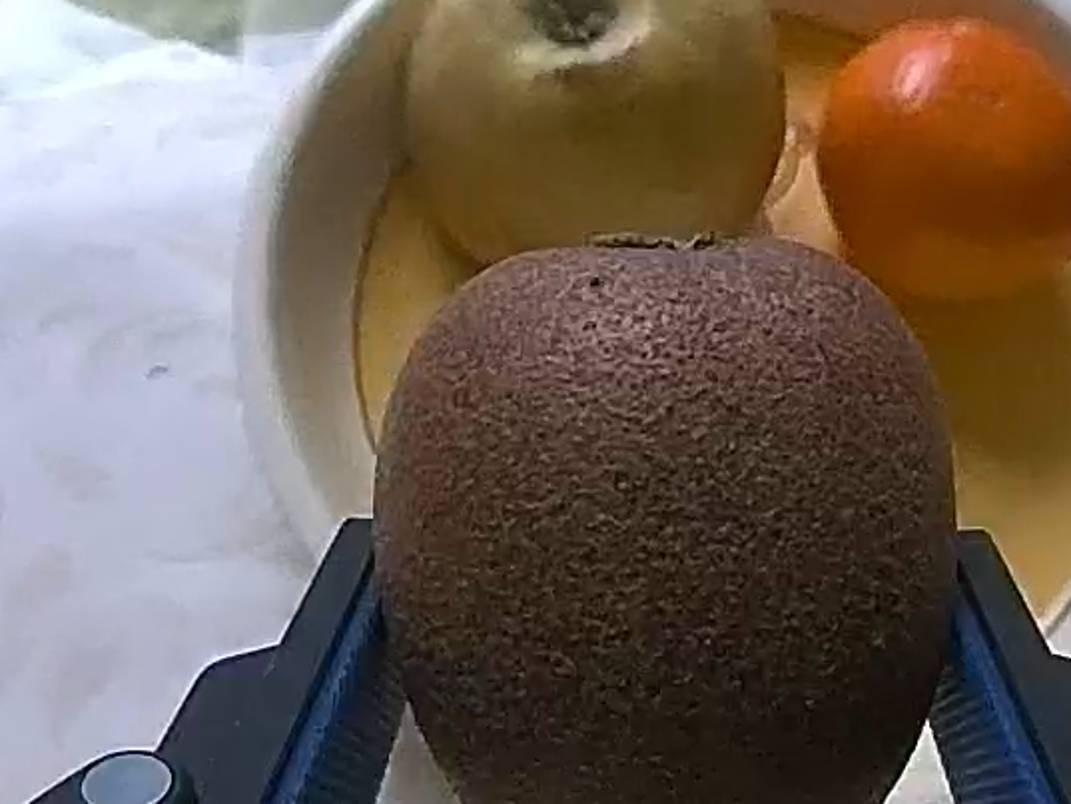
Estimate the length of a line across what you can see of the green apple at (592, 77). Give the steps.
Real size ≈ 6.7 cm
Endpoints: (406, 100), (778, 56)
Apparent size = √((778 - 406)² + (100 - 56)²) = 375 px
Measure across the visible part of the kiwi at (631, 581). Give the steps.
Real size ≈ 4.8 cm
Endpoints: (381, 589), (951, 571)
Apparent size = √((951 - 381)² + (589 - 571)²) = 570 px
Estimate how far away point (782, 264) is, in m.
0.11
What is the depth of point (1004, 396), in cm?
24.9
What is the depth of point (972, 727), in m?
0.10
